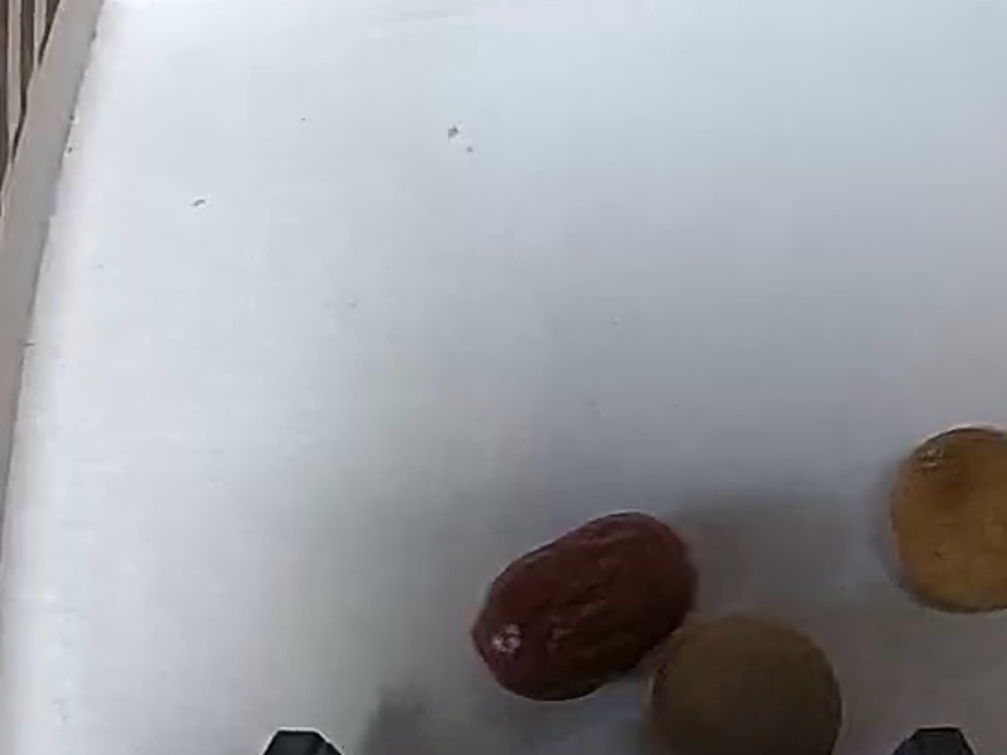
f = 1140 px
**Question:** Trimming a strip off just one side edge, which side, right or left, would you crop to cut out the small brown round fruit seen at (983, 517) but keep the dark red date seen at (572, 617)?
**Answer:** right

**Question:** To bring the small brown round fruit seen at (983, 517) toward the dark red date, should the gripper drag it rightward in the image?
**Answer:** no

